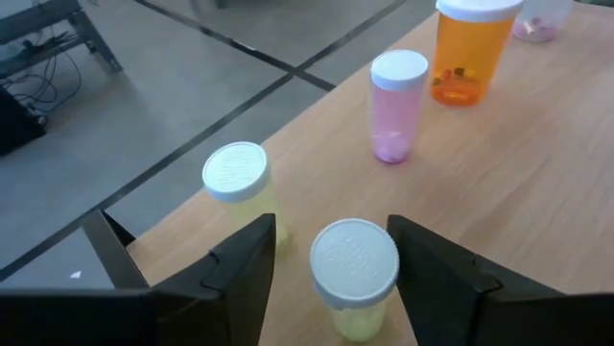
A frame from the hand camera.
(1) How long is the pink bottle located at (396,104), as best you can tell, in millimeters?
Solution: Estimated 63 millimeters.
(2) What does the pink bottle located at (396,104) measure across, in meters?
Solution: I'd estimate 0.024 meters.
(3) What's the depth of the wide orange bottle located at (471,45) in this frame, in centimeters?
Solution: About 18.2 centimeters.
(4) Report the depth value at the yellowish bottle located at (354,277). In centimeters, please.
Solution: 8.0 centimeters.
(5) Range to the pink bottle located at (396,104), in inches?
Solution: About 6.2 inches from the camera.
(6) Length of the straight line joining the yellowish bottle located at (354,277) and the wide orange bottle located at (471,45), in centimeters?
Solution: I get 16.8 centimeters.
